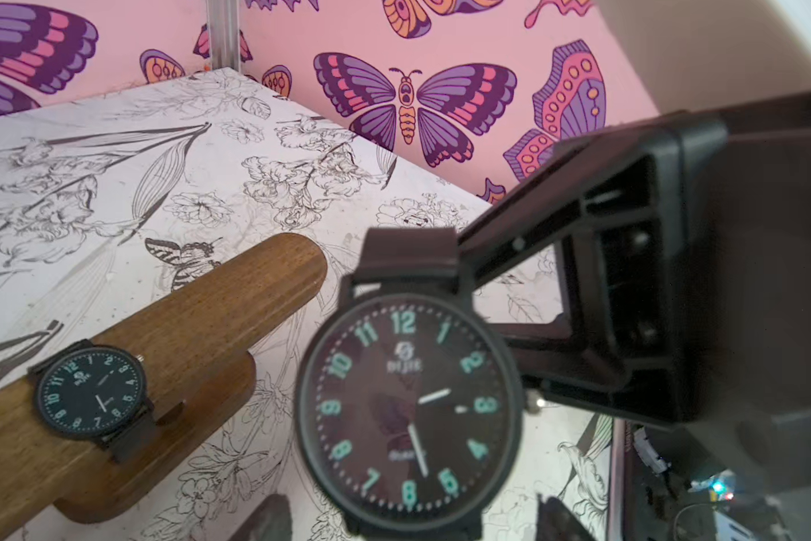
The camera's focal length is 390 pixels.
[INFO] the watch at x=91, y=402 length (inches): 2.2
